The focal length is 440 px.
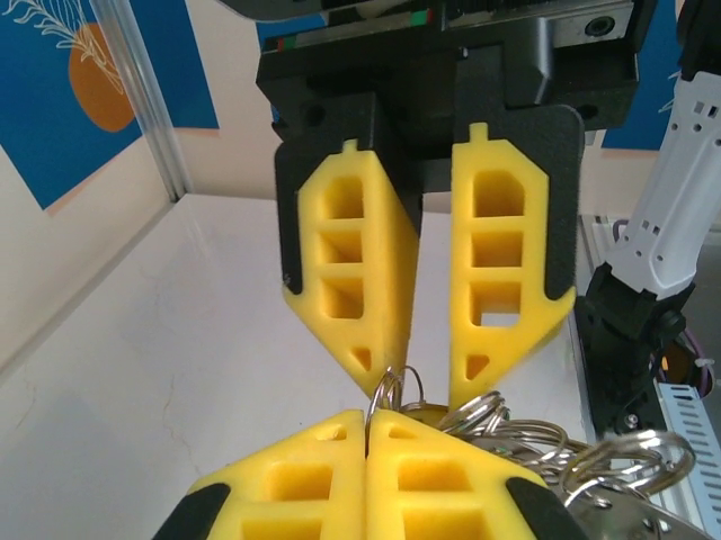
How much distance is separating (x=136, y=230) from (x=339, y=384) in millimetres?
538

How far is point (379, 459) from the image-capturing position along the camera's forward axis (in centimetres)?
7.0

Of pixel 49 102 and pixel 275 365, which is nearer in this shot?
pixel 275 365

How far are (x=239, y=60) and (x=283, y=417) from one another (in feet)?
1.867

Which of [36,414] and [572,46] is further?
[36,414]

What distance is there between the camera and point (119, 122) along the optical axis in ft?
2.491

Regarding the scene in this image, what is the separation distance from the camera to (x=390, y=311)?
11.0cm

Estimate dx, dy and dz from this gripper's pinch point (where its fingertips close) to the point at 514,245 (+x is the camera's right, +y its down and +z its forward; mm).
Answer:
(33, -40, 5)

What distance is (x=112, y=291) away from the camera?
0.683 metres

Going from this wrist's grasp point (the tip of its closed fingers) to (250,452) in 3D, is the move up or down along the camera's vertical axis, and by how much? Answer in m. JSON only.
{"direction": "down", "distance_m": 0.163}

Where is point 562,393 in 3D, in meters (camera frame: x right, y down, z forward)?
(0.232, 0.143, 0.506)

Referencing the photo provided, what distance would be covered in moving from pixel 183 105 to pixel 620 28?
2.730 feet

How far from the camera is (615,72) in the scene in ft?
0.368

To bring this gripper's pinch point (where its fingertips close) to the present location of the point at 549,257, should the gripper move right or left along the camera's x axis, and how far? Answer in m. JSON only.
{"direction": "right", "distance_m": 0.038}

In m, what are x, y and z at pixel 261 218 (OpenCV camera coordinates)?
(-0.181, -0.092, 0.809)

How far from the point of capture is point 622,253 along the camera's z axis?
1.406 ft

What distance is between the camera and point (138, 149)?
809 millimetres

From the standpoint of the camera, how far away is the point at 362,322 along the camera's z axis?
10.8 centimetres

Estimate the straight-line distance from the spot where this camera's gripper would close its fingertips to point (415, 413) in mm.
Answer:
23

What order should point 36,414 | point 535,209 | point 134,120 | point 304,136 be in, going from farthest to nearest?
1. point 134,120
2. point 36,414
3. point 304,136
4. point 535,209

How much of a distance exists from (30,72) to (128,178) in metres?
0.227

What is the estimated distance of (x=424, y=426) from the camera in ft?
0.268

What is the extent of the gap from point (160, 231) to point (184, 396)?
0.378 m

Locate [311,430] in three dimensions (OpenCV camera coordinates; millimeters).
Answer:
(-9, 30, 81)

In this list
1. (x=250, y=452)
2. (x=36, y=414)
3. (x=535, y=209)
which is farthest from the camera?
(x=36, y=414)

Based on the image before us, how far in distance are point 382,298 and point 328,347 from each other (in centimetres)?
1.9

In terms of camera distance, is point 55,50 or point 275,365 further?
point 55,50
